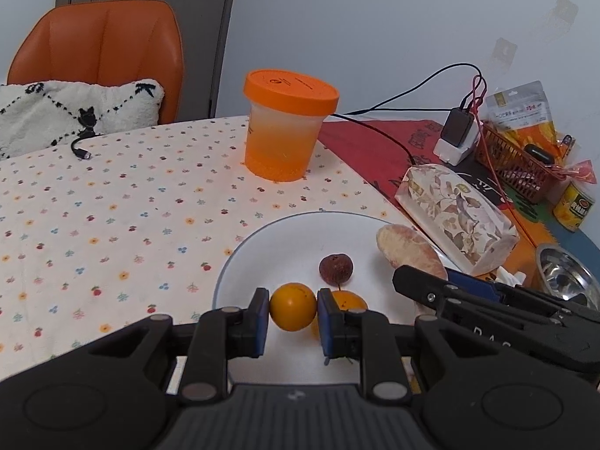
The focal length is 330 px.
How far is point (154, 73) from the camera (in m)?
0.640
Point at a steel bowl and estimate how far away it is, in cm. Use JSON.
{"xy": [564, 277], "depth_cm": 29.6}
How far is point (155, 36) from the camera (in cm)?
62.0
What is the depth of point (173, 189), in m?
0.310
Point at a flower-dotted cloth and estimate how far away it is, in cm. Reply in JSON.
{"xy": [63, 249], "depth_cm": 21.9}
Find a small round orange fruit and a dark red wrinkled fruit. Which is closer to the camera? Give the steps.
Small round orange fruit: at (292, 304), depth ~ 13.8 cm
Dark red wrinkled fruit: at (335, 267), depth ~ 24.1 cm
Comparison: 13.8 < 24.1
Closer to the camera: small round orange fruit
